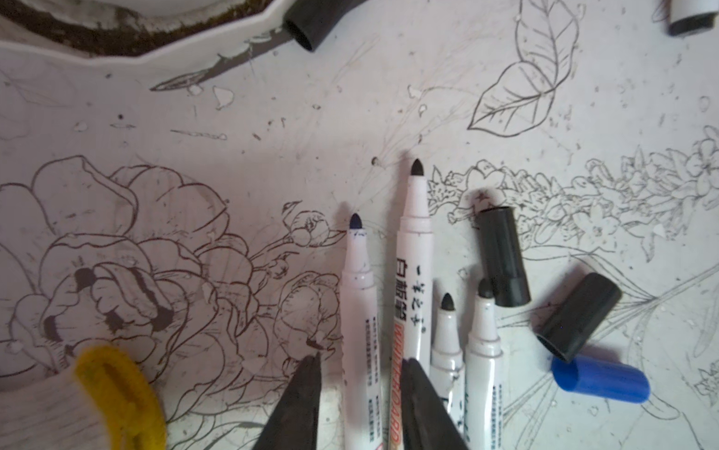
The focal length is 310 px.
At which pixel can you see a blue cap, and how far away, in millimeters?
(601, 378), 126 millimeters

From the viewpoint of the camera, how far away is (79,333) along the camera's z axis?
11.1 cm

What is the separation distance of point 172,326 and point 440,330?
0.097 meters

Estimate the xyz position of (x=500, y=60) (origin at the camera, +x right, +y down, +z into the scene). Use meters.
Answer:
(0.057, -0.063, 0.122)

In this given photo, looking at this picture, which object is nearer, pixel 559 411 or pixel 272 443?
pixel 272 443

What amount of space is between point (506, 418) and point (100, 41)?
200 mm

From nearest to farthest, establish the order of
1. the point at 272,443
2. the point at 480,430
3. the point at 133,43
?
the point at 272,443, the point at 133,43, the point at 480,430

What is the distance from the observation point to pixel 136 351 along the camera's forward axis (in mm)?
114

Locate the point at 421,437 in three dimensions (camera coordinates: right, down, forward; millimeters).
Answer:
(14, 45, 75)

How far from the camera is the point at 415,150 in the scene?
12.1 centimetres

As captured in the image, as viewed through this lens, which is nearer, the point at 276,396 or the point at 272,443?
the point at 272,443

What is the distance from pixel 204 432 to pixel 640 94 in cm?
21.6

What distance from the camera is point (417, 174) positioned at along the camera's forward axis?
0.113m

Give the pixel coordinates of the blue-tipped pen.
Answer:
(359, 311)

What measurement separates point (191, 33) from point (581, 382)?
0.186m

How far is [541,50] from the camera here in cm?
12.4

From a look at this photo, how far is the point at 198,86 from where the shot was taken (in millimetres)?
108

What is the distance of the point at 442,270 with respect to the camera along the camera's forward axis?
0.416 feet

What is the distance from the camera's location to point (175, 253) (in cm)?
11.3
